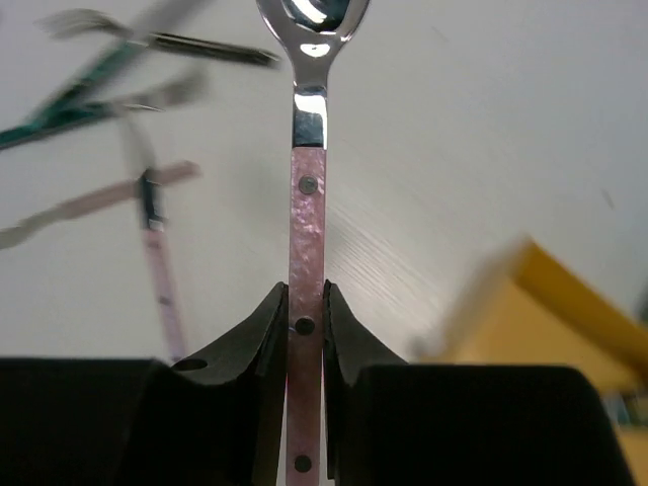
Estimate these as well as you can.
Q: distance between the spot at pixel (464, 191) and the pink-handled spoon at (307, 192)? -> 0.248m
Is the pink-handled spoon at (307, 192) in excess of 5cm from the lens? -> yes
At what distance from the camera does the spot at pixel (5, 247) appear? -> 0.333m
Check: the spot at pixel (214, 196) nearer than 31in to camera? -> yes
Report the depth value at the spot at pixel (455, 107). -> 0.355m
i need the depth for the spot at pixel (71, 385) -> 0.033m
